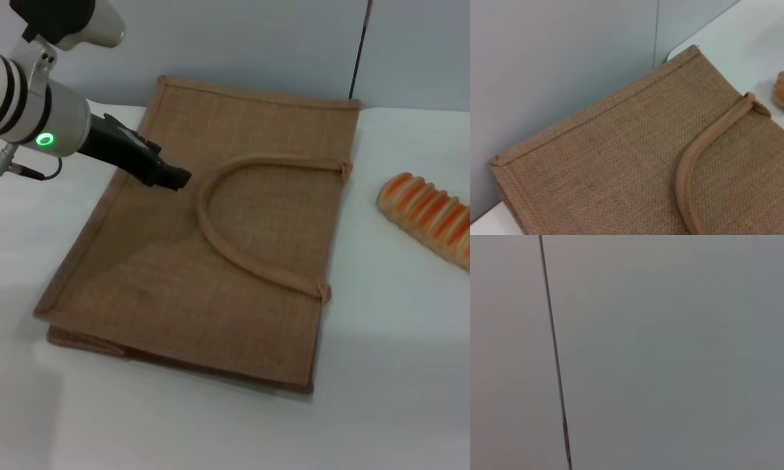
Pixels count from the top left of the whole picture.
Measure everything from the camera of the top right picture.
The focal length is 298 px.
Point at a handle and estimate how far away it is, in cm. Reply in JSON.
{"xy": [687, 171], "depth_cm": 26.2}
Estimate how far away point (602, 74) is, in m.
0.334
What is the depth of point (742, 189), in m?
0.266
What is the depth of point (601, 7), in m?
0.280
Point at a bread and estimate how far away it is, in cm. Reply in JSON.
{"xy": [780, 88], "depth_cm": 34.1}
